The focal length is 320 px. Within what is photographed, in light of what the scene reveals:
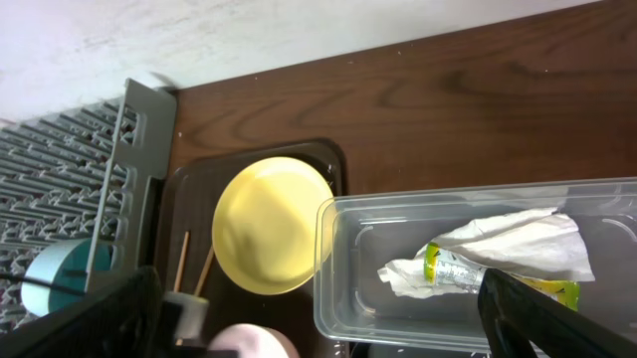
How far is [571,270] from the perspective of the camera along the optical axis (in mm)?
306

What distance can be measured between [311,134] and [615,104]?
361mm

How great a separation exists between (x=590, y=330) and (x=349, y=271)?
0.336 meters

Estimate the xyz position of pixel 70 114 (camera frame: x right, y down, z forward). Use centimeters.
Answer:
(-43.1, -11.0, 56.2)

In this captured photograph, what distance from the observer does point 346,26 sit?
45.0 centimetres

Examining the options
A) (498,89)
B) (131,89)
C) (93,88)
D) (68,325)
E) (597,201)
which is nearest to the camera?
(68,325)

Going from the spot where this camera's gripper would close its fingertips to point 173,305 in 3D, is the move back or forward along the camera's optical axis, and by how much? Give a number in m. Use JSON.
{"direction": "forward", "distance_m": 0.234}

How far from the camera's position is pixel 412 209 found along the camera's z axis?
0.355m

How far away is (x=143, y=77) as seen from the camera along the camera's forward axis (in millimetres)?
569

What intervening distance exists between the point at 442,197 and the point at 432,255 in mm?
70

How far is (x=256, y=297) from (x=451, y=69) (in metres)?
0.404

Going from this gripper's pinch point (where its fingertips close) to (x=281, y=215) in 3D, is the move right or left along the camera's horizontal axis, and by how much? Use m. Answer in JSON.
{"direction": "left", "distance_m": 0.048}

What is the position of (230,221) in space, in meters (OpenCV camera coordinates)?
(-0.124, 0.064, 0.472)

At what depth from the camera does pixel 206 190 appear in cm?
51.0

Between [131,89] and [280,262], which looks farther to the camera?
[131,89]

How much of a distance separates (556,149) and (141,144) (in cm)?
57.1

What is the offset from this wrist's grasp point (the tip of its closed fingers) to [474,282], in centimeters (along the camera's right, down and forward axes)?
(16.0, 7.1, 22.8)

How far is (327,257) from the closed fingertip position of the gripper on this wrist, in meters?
0.222

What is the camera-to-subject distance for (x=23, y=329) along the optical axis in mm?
59

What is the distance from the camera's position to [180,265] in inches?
19.00

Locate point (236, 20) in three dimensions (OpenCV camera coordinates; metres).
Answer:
(-0.109, -0.217, 0.443)

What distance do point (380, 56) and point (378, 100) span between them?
75mm

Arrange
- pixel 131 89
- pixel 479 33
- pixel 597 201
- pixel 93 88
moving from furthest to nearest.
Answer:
pixel 93 88 > pixel 131 89 > pixel 479 33 > pixel 597 201

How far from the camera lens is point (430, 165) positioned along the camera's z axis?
40.6 cm

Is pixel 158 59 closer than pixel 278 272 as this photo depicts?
No

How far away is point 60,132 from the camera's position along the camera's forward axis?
1.982 ft

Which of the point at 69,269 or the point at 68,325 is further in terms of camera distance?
the point at 69,269
